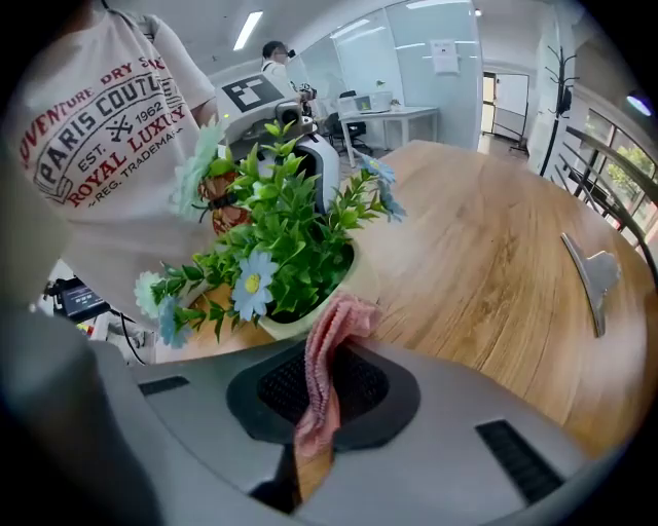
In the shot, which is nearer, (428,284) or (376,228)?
(428,284)

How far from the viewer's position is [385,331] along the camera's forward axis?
0.150m

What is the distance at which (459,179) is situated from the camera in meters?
0.260

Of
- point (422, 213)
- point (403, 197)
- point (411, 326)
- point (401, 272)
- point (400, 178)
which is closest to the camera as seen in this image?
point (411, 326)

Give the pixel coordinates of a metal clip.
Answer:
[591, 276]

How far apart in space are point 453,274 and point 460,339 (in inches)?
3.02

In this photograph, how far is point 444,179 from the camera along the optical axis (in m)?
0.273

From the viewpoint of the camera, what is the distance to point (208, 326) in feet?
0.710

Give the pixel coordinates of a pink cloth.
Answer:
(327,361)

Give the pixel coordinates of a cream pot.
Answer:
[305, 327]

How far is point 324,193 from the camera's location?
13.4cm

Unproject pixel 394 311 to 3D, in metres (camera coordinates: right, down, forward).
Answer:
(0.071, 0.058, 0.159)

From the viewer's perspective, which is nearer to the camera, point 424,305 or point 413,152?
point 424,305

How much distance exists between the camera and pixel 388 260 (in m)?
0.201

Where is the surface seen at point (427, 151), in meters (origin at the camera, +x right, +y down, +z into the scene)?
(0.298, -0.328, 0.375)

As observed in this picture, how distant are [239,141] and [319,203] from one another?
0.374 ft

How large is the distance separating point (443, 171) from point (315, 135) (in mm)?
327

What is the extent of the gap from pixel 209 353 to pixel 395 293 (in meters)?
0.282

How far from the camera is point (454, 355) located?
111 mm

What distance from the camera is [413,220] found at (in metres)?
0.230
